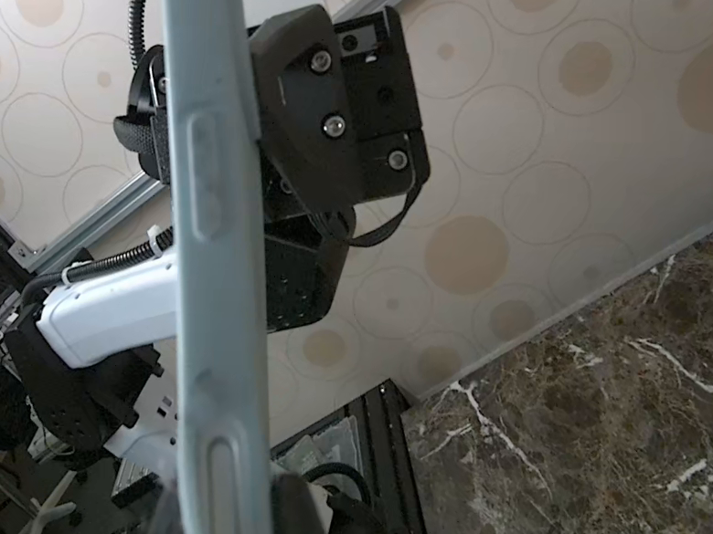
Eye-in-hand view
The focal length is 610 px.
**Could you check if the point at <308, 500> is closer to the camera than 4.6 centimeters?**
Nope.

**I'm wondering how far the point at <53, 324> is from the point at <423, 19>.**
49.6 centimeters.

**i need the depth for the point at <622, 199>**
81.1 centimeters.

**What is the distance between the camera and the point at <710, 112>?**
77.1 centimeters.

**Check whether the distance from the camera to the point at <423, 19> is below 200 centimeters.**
Yep.

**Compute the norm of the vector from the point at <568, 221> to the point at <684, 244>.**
12.1 centimeters.

